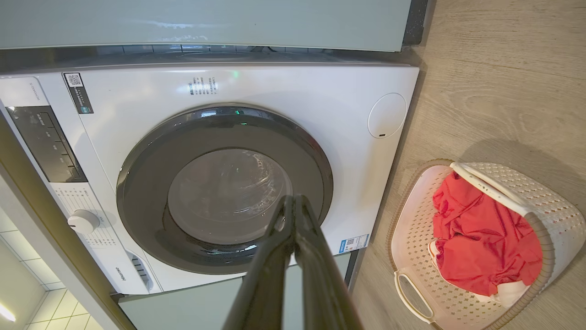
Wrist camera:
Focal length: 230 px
Prompt: Checking: how far is the basket at [412, 229] from my camera right now, in m?
Response: 0.498

Prompt: how far away is the spot at pixel [529, 126] from the camera in this shot
(Unit: m)
Response: 0.355

Prompt: Depth estimate for the spot at pixel [157, 290], please. (Unit: m)
Response: 0.649

Prompt: Tell me how far into the scene the spot at pixel [110, 305] sits, measured from the camera. (Unit: m)
Response: 0.616

Prompt: Check which of the spot at pixel [92, 19] and the spot at pixel [267, 178] is farther from the camera.
Response: spot at pixel [267, 178]

Prompt: What is the depth value of the spot at pixel [232, 177], in m?
Response: 0.554

Prompt: I'd like the distance from the camera to the spot at pixel [78, 83]. (Unit: m)
Response: 0.376

